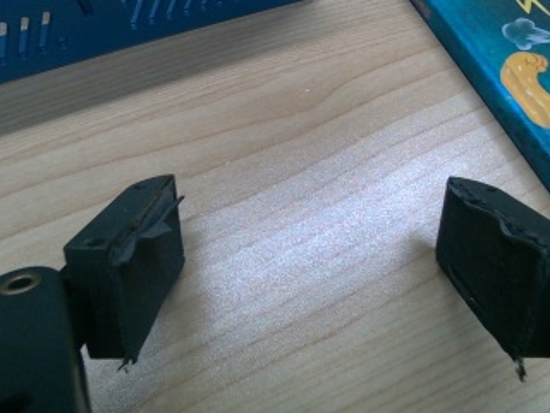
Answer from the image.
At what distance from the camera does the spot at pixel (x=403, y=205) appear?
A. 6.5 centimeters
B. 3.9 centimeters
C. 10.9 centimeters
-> C
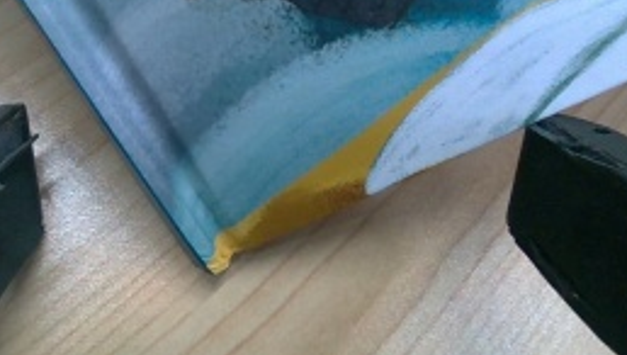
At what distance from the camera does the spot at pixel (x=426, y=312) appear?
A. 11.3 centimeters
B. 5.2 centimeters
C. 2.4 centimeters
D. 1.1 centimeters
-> A
